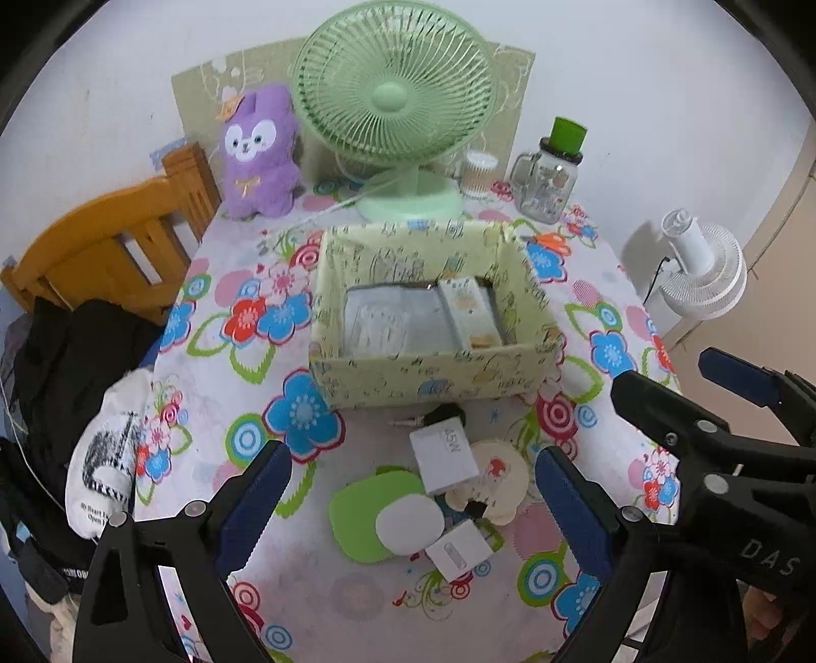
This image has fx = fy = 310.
Query: Which way should the camera pan to bring the purple plush to the middle of the frame: right or left?
(A) right
(B) left
Result: (B)
Query: If my eyes are on the purple plush and I'm where the camera is, should I glance right or left to spot the cotton-swab jar?
(A) left
(B) right
Result: (B)
Query: If a depth image from this camera shows near things brighter, would the cotton-swab jar appear darker than the green fan?
(A) no
(B) yes
Result: (B)
